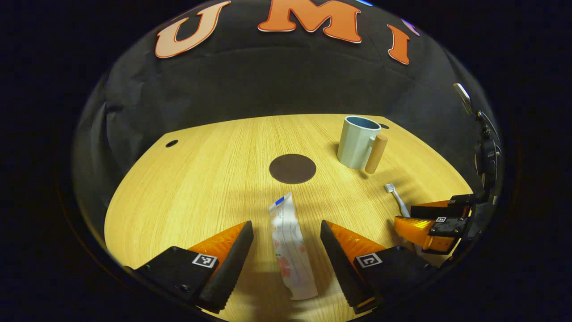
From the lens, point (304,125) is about 42.4 centimeters away.
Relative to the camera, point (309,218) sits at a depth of 18.1 centimeters.
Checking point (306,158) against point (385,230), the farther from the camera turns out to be point (306,158).
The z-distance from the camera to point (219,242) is 9.3 centimeters.
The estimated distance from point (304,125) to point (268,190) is 28.5 centimeters.
